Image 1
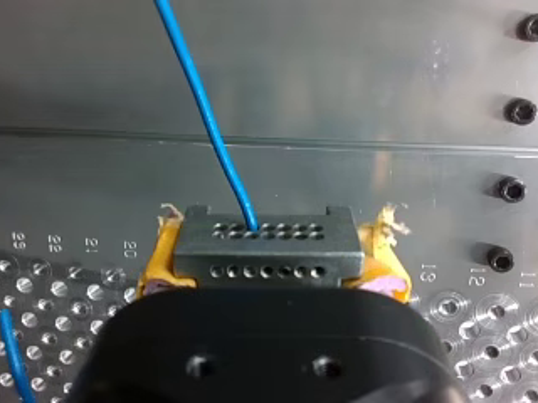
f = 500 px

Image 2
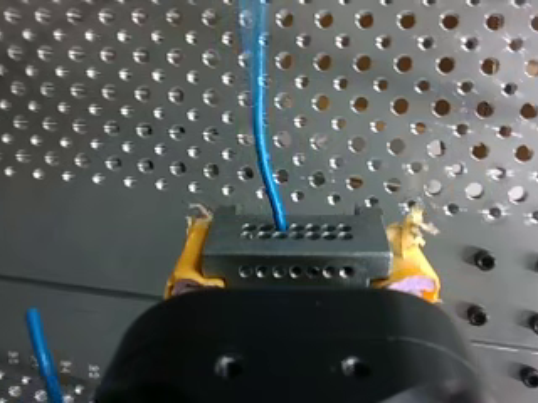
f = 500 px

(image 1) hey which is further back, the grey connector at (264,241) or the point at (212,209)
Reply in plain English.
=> Farther: the point at (212,209)
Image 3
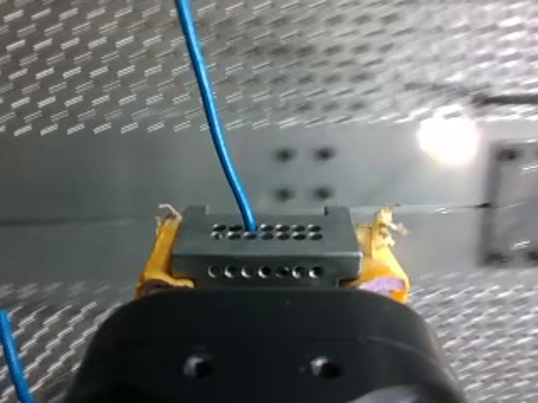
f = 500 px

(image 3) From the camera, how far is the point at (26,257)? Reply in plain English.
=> About 39.8 cm.
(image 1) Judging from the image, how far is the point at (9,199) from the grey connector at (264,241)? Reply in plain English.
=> I get 18.4 cm.
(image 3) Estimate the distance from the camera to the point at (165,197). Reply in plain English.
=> Looks like 39.1 cm.
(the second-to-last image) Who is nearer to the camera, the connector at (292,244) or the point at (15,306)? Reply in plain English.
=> It looks like the connector at (292,244) is nearer.
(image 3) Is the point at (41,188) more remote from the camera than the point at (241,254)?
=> yes
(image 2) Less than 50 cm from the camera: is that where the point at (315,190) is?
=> yes
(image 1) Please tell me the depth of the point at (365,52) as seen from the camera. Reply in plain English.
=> 20.1 cm from the camera.
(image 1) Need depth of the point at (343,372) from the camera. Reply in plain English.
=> 7.1 cm or so.
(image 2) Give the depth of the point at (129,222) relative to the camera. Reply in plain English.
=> Approximately 30.3 cm.
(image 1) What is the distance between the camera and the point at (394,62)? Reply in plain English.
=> Roughly 20.0 cm.
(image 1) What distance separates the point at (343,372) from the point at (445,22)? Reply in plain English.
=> Looks like 16.3 cm.
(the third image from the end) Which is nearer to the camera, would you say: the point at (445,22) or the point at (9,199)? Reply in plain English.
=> The nearer one is the point at (445,22).
